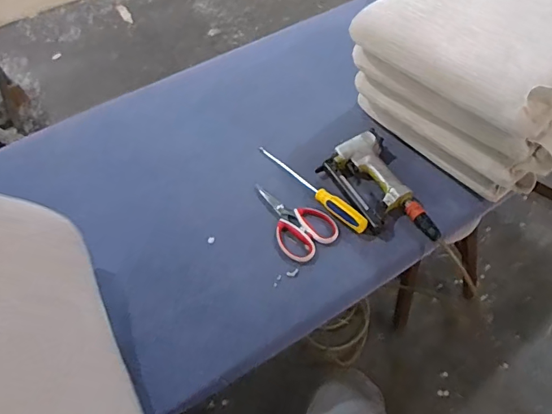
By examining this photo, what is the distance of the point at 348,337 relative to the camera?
4.486 ft

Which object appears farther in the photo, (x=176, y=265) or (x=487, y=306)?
(x=487, y=306)

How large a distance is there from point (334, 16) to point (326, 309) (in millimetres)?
811

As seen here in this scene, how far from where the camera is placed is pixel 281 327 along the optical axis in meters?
0.683

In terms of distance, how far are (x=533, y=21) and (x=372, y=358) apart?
3.344 ft

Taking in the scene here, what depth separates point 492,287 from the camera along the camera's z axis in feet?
4.575

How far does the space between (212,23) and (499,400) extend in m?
2.490

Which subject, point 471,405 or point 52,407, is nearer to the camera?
point 52,407

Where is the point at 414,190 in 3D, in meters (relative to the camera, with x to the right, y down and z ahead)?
(0.259, -0.032, 0.786)

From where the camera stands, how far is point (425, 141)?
75.2cm

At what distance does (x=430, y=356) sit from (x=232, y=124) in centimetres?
89.9

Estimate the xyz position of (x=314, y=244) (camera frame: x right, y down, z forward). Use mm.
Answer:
(69, 62, 743)

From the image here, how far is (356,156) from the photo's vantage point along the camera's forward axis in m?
0.812

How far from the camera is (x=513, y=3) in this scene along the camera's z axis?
26.84 inches

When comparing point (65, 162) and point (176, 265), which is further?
point (65, 162)

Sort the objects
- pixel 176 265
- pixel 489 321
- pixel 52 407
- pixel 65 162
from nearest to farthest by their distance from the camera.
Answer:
pixel 52 407 → pixel 176 265 → pixel 65 162 → pixel 489 321

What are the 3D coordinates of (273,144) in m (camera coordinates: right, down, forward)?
(-0.001, -0.136, 0.938)

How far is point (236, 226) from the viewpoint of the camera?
0.798m

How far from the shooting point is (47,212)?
2.208ft

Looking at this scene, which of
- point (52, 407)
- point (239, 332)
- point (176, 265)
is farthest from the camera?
point (176, 265)

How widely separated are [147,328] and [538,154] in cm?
67.3

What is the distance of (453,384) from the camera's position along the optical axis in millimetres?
1229

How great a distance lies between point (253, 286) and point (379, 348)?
30.60 inches
